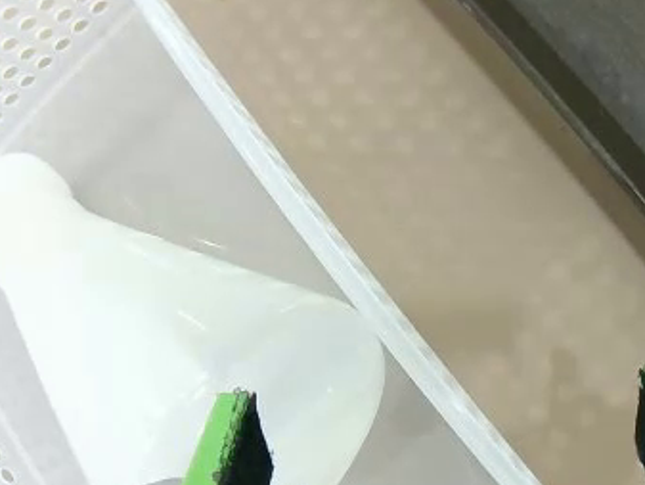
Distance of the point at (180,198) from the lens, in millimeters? 281 millimeters
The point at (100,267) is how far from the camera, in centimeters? 21.5 centimeters
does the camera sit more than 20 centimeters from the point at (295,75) yes
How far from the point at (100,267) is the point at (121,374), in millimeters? 37 millimeters
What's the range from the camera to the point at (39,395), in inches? 11.8 inches
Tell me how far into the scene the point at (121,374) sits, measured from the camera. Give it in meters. 0.198 meters
